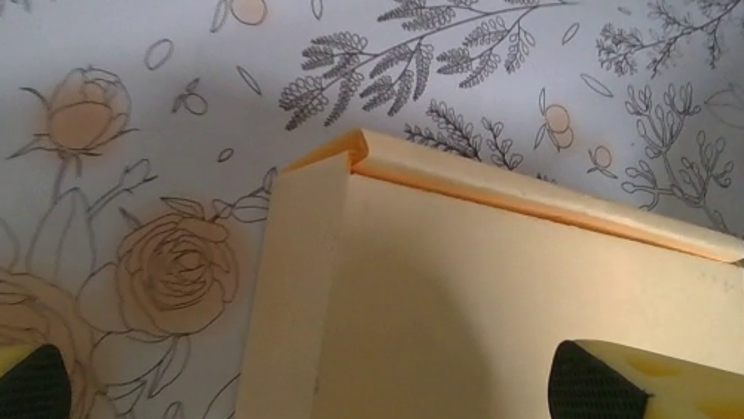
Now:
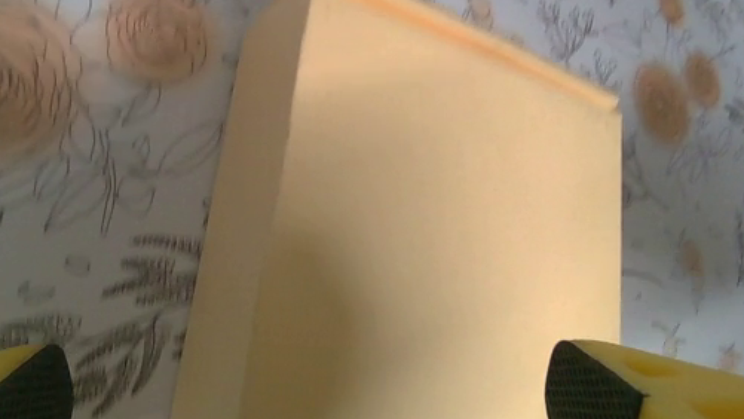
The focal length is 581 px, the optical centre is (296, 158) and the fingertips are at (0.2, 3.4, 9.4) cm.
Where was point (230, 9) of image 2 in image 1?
[261, 214]
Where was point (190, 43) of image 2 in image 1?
[218, 272]
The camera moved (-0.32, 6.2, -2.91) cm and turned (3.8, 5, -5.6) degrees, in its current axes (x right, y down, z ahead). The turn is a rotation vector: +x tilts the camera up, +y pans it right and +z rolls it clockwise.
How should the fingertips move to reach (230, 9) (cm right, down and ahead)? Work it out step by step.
Same point in image 1: (261, 214)
Lens distortion: small
Without the rotation = (261, 214) rotated by (-3.8, -5, 5.6) degrees = (202, 248)
Shift in y = 248 - 9 = 239 px
Pixels from centre = 248 - 158 = 90 px
Depth = (focal length * move down - pixels from centre * move ahead) / shift = (581 * 6.2 - 90 * (-2.91)) / 239 = (3602.2 - (-261.9)) / 239 = 3864.1 / 239 = 16.2 cm
Right of the camera = (x - centre x) * depth / focal length = (230 - 296) * 16.2 / 581 = -1.8 cm
Down from the camera = (y - centre y) * depth / focal length = (9 - 158) * 16.2 / 581 = -4.2 cm
Offset = (right, down, depth) - fingertips = (-1.8, -4.2, 16.2) - (0.2, 3.4, 9.4) = (-2.0, -7.6, 6.8) cm
Between the fingers? no
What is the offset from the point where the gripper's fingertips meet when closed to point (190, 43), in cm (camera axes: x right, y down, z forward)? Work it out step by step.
Same point in image 1: (218, 272)
Lens distortion: small
Without the rotation = (218, 272) rotated by (-3.8, -5, 5.6) degrees = (151, 304)
Shift in y = 304 - 43 = 261 px
Pixels from centre = 304 - 158 = 146 px
Depth = (focal length * move down - pixels from centre * move ahead) / shift = (581 * 6.2 - 146 * (-2.91)) / 261 = (3602.2 - (-424.86)) / 261 = 4027.06 / 261 = 15.4 cm
Right of the camera = (x - centre x) * depth / focal length = (190 - 296) * 15.4 / 581 = -2.8 cm
Down from the camera = (y - centre y) * depth / focal length = (43 - 158) * 15.4 / 581 = -3.0 cm
Offset = (right, down, depth) - fingertips = (-2.8, -3.0, 15.4) - (0.2, 3.4, 9.4) = (-3.0, -6.4, 6.0) cm
Between the fingers? no
